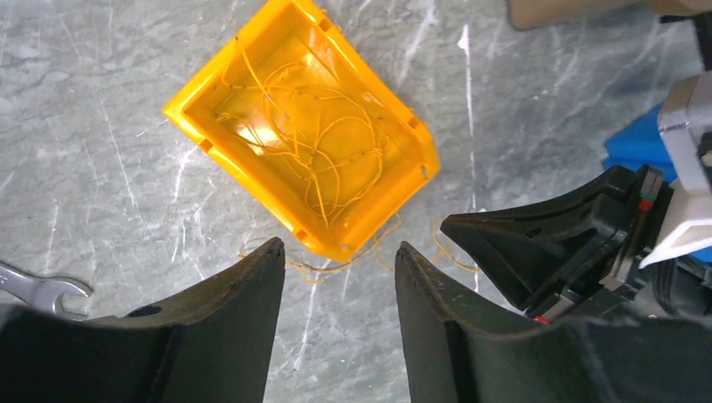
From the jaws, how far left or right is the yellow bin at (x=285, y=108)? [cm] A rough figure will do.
left: 6

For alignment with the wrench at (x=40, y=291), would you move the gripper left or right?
left

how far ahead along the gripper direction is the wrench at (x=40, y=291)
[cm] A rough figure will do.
5

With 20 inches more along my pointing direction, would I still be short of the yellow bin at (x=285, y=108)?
No

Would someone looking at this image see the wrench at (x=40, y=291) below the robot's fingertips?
Yes

